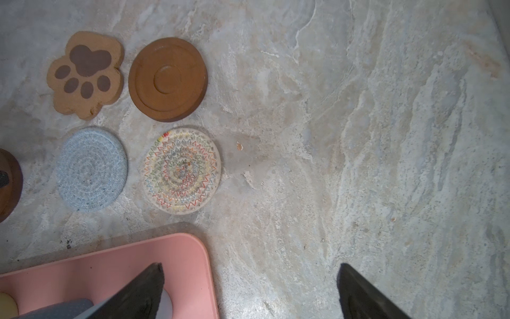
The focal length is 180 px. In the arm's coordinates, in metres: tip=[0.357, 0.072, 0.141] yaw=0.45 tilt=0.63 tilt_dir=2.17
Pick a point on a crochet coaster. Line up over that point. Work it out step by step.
Crochet coaster: pixel (181, 173)
Where the gripper would land: (255, 232)
Error right in the image ≈ -0.096 m
Error up in the image ≈ 0.071 m
Image right, in the arm's axes = (cos(yaw), sin(yaw)) = (cos(0.45), sin(0.45)) = (0.900, 0.435)
Image up, in the arm's axes = (-sin(yaw), cos(yaw)) = (-0.435, 0.900)
Move = error right · image right + error up · image up = -0.096 · (0.900, 0.435) + 0.071 · (-0.435, 0.900) = (-0.117, 0.022) m
Goal = tip + move = (0.357, 0.072) + (-0.117, 0.022) = (0.240, 0.094) m
Distance to move = √((-0.117)² + 0.022²) = 0.119 m
Lined up already (within 0.02 m)? 0.119 ≥ 0.02, so no
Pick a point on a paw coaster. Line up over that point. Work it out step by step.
Paw coaster: pixel (84, 76)
Where the gripper would land: (255, 232)
Error right in the image ≈ -0.246 m
Error up in the image ≈ 0.206 m
Image right, in the arm's axes = (cos(yaw), sin(yaw)) = (cos(0.45), sin(0.45)) = (0.900, 0.435)
Image up, in the arm's axes = (-sin(yaw), cos(yaw)) = (-0.435, 0.900)
Move = error right · image right + error up · image up = -0.246 · (0.900, 0.435) + 0.206 · (-0.435, 0.900) = (-0.311, 0.078) m
Goal = tip + move = (0.357, 0.072) + (-0.311, 0.078) = (0.046, 0.150) m
Distance to move = √((-0.311)² + 0.078²) = 0.321 m
Lined up already (within 0.02 m)? 0.321 ≥ 0.02, so no
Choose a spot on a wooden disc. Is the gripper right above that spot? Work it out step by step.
Wooden disc: pixel (169, 71)
Where the gripper would land: (255, 232)
Error right in the image ≈ -0.116 m
Error up in the image ≈ 0.205 m
Image right, in the arm's axes = (cos(yaw), sin(yaw)) = (cos(0.45), sin(0.45)) = (0.900, 0.435)
Image up, in the arm's axes = (-sin(yaw), cos(yaw)) = (-0.435, 0.900)
Move = error right · image right + error up · image up = -0.116 · (0.900, 0.435) + 0.205 · (-0.435, 0.900) = (-0.194, 0.134) m
Goal = tip + move = (0.357, 0.072) + (-0.194, 0.134) = (0.163, 0.206) m
Distance to move = √((-0.194)² + 0.134²) = 0.236 m
Lined up (within 0.02 m)? 0.236 ≥ 0.02, so no
